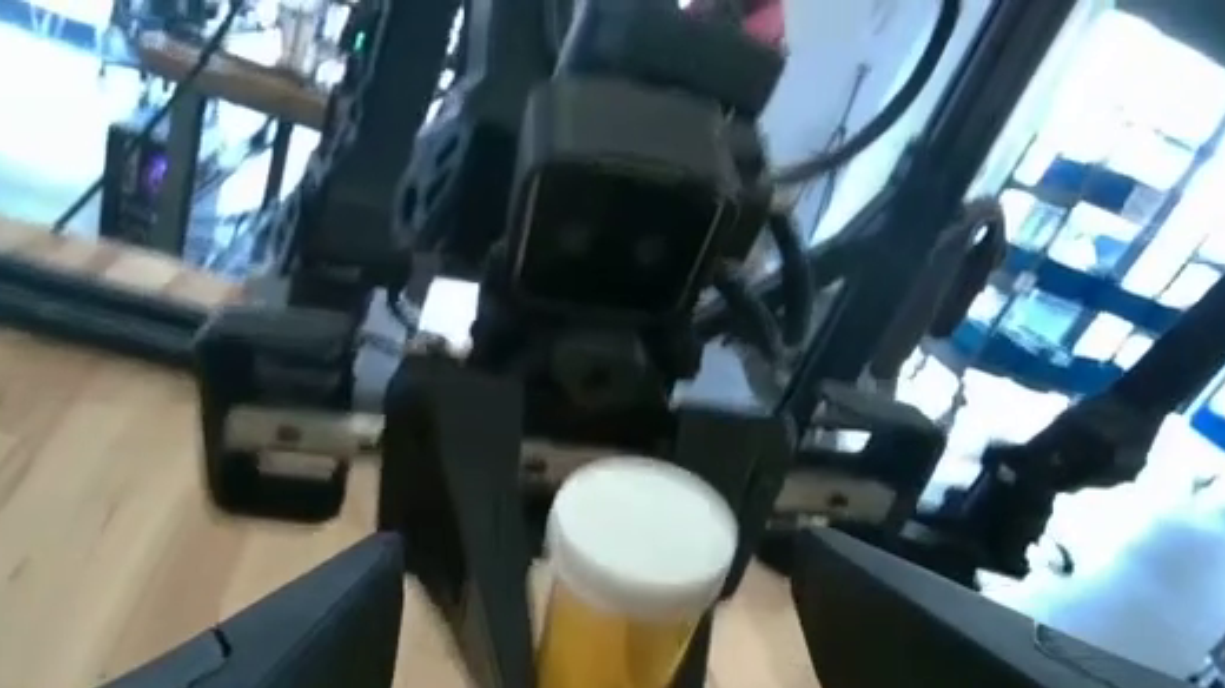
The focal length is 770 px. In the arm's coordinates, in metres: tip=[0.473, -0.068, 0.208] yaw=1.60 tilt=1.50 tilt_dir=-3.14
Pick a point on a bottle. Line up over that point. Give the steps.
Bottle: at (620, 618)
Going straight down, the gripper lands at: (599, 564)
Offset right in the picture ≈ 0.003 m
Offset up in the picture ≈ -0.010 m
Picture right, in the arm's axes = (cos(yaw), sin(yaw)) = (cos(1.60), sin(1.60)) = (-0.029, 1.000)
Picture up, in the arm's axes = (-sin(yaw), cos(yaw)) = (-1.000, -0.029)
Move = offset right * picture right + offset up * picture up = 0.003 * (-0.029, 1.000) + (-0.010) * (-1.000, -0.029) = (0.010, 0.003) m
New position = tip + move = (0.473, -0.068) + (0.010, 0.003) = (0.483, -0.065) m
Distance to move = sqrt(0.010^2 + 0.003^2) = 0.010 m
Lined up already (within 0.02 m)? 0.010 < 0.02, so yes
